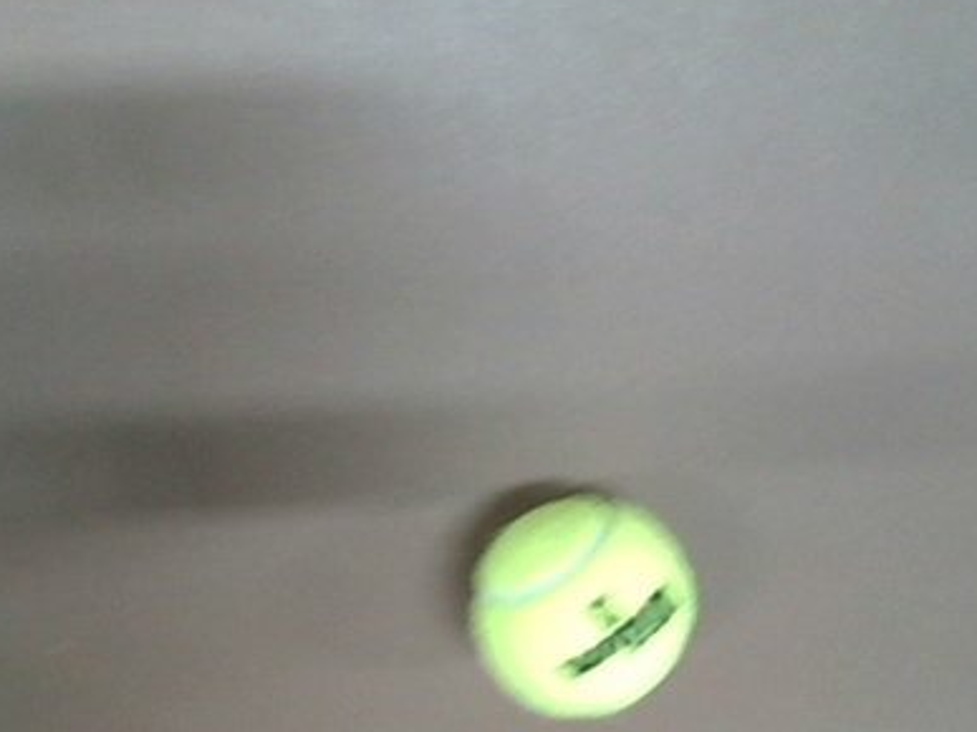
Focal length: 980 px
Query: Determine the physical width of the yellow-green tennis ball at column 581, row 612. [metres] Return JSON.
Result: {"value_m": 0.071}
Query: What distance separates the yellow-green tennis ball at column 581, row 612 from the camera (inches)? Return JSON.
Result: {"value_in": 11.3}
